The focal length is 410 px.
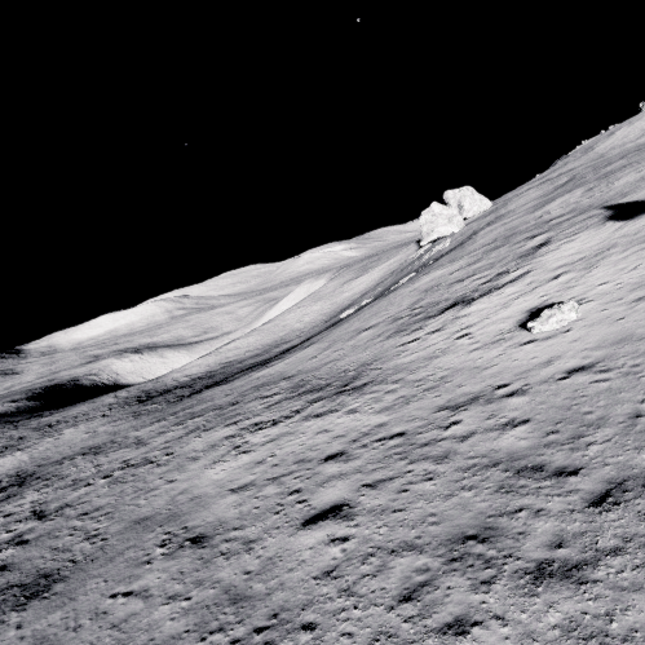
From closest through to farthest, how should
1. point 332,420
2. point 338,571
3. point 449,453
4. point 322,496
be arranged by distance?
1. point 338,571
2. point 449,453
3. point 322,496
4. point 332,420

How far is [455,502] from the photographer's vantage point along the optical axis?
9.89 metres

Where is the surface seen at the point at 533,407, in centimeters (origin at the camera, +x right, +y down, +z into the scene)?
(605, 241, 1193)

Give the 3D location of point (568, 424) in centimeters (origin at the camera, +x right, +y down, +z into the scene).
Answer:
(624, 256, 1058)

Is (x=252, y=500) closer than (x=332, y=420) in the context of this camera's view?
Yes

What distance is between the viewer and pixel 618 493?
319 inches

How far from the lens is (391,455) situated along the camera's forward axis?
43.0ft

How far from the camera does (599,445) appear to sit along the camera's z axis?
9460mm

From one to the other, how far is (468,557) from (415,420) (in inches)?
248

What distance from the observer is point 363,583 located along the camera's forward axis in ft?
29.2

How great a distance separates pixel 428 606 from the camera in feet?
25.4

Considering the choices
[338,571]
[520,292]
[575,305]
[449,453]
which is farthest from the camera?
[520,292]

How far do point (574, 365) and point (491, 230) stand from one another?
3212 centimetres

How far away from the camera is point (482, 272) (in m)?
27.6

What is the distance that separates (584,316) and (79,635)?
61.0 feet

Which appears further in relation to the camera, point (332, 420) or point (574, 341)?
point (332, 420)

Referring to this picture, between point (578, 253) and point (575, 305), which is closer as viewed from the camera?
point (575, 305)

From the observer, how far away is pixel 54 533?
62.2 feet

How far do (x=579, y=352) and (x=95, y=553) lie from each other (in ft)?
59.4

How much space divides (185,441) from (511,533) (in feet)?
67.1

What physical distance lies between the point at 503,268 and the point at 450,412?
15598 millimetres

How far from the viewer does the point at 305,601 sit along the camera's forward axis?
9150 millimetres

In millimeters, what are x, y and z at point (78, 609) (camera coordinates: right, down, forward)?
(-6965, 8155, 12506)
